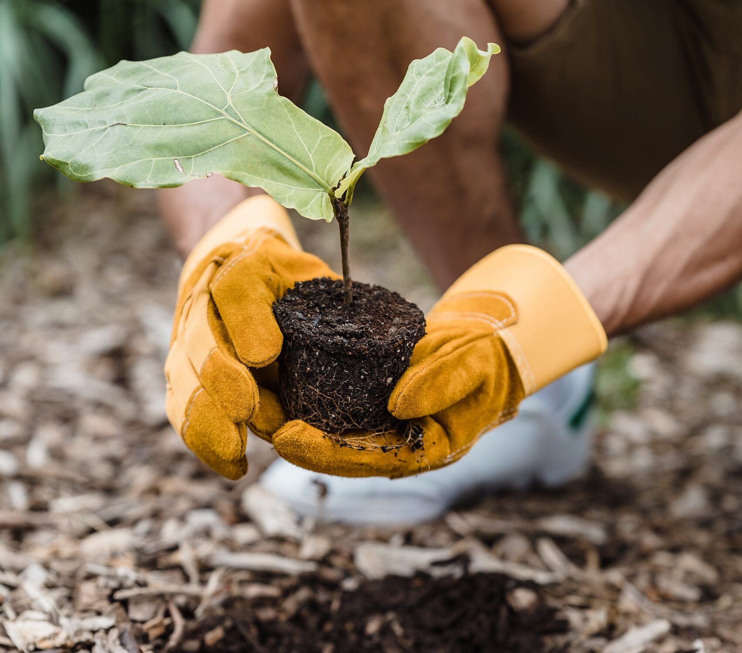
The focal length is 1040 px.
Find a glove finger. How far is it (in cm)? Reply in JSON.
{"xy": [363, 450], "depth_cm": 70.2}
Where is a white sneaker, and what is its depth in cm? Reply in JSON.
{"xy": [478, 470], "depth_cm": 102.4}
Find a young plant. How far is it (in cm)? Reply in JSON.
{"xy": [245, 126], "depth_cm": 68.2}
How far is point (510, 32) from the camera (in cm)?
99.0
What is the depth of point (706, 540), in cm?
98.8
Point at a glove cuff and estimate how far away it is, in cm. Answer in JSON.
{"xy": [539, 313], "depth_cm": 75.7}
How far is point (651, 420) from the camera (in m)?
1.28
